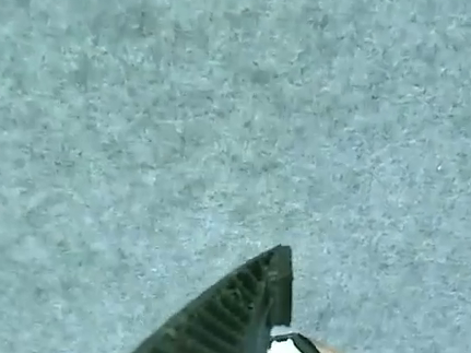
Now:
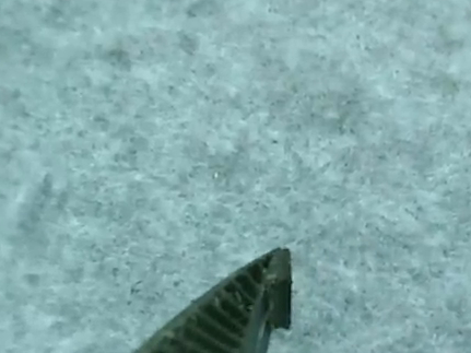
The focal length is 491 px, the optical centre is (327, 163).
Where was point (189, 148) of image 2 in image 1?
[54, 69]
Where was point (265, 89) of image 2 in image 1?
[87, 16]
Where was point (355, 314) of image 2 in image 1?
[190, 143]
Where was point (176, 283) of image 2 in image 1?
[79, 152]
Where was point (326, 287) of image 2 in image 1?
[168, 133]
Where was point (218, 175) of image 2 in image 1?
[78, 81]
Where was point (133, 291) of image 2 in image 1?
[56, 163]
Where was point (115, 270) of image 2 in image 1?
[40, 154]
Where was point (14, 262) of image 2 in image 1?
out of view
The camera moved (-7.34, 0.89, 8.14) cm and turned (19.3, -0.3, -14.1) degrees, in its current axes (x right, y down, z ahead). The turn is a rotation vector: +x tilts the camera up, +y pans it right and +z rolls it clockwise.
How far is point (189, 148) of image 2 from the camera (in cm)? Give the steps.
Same point in image 1: (54, 69)
Lens distortion: small
Corrected for the turn = (54, 69) rotated by (-19.3, 0.3, 14.1) degrees = (75, 173)
Disparity in x = 75 - 189 = -114 px
Pixels from centre = 75 - 327 = -252 px
Depth = (focal length * move right - pixels from centre * move ahead) / disparity = (491 * (-7.34) - (-252) * 8.14) / (-114) = (-3603.94 - (-2051.28)) / (-114) = -1552.66 / (-114) = 13.6 cm
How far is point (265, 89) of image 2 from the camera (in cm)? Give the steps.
Same point in image 1: (87, 16)
Lens distortion: small
Corrected for the turn = (87, 16) rotated by (-19.3, 0.3, 14.1) degrees = (125, 134)
Disparity in x = 125 - 265 = -140 px
Pixels from centre = 125 - 327 = -202 px
Depth = (focal length * move right - pixels from centre * move ahead) / disparity = (491 * (-7.34) - (-202) * 8.14) / (-140) = (-3603.94 - (-1644.28)) / (-140) = -1959.66 / (-140) = 14.0 cm
